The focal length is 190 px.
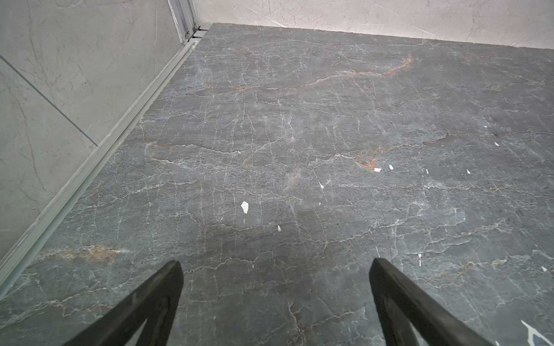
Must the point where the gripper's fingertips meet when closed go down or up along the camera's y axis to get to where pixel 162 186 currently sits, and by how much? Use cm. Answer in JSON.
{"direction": "up", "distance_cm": 3.1}

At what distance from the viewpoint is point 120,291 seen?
0.14 meters

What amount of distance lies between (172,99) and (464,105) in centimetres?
36.3

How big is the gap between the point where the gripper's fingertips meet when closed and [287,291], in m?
0.05

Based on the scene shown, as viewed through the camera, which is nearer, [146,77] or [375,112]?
[375,112]

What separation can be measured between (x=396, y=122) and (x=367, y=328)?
0.627ft

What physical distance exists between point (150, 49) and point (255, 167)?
0.31 metres

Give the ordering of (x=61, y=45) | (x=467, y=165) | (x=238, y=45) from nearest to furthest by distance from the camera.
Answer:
(x=467, y=165) < (x=61, y=45) < (x=238, y=45)

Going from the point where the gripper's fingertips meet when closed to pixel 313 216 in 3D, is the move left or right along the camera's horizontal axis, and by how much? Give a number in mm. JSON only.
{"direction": "right", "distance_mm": 31}

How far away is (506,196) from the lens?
0.564 feet

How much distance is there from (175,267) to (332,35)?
1.246ft

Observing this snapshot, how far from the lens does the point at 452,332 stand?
4.8 cm

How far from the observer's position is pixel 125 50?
289 millimetres

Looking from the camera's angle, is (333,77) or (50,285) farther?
(333,77)

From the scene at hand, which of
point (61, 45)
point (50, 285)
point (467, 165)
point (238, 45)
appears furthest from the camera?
point (238, 45)

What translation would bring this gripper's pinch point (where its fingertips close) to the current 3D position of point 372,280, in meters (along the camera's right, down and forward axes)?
(0.047, 0.002, 0.000)

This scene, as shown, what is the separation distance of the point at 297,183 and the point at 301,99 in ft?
0.37

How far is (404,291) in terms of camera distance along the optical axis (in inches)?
2.70

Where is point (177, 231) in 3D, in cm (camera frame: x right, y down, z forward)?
(-8.1, 5.2, 15.7)

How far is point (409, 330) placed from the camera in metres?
0.07

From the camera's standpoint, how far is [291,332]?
4.84 inches

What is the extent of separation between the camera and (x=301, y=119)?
0.741ft

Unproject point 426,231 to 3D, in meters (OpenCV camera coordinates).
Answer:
(0.120, 0.051, 0.156)

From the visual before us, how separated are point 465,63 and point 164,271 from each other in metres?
0.43

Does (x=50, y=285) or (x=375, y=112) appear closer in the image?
(x=50, y=285)

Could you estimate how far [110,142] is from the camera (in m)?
0.28

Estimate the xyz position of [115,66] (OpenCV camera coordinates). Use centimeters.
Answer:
(-23.2, -13.0, 27.7)
